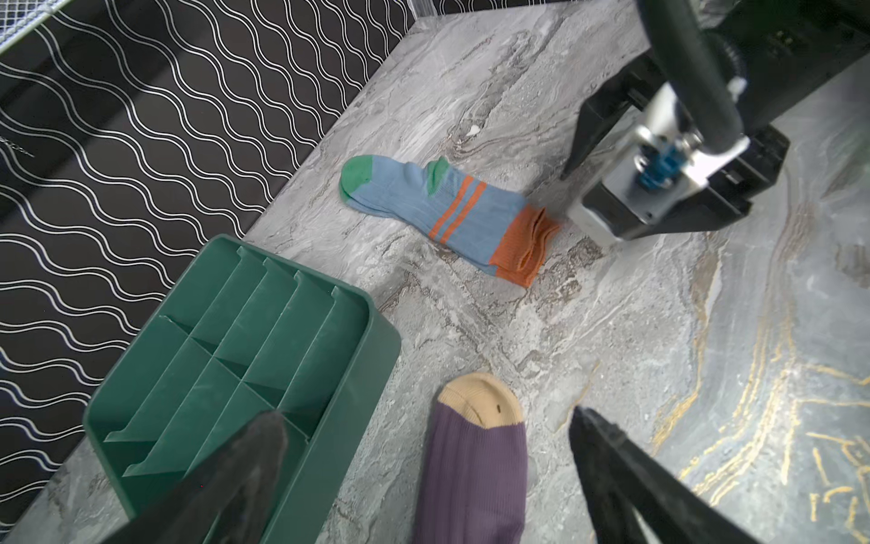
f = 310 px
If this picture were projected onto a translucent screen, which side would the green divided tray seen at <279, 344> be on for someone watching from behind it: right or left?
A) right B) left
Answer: A
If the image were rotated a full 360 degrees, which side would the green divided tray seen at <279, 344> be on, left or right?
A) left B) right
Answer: A
